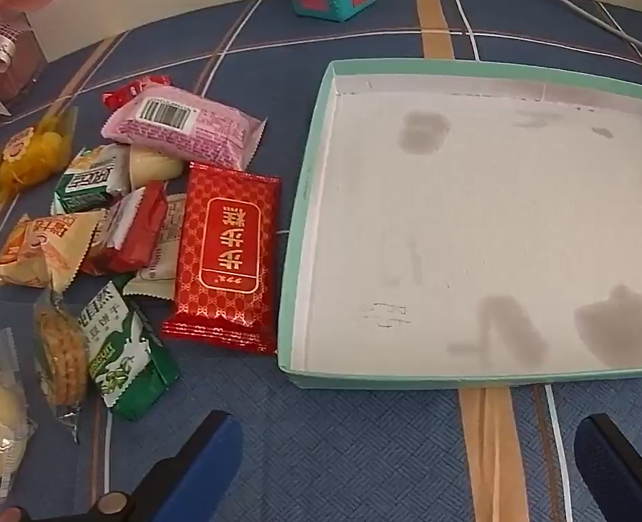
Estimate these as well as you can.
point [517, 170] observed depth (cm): 24.4
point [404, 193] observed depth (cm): 24.6
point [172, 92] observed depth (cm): 25.8
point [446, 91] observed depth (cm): 29.1
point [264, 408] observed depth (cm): 19.5
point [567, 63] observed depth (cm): 30.4
